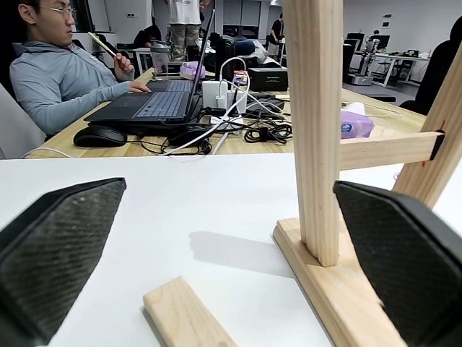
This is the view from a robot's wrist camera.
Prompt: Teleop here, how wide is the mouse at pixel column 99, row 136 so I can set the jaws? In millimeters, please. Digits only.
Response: 49

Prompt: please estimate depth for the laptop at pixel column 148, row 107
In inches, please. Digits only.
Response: 26.8

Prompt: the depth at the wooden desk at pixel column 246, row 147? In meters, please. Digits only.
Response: 0.539

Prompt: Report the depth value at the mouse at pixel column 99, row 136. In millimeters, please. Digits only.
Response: 496

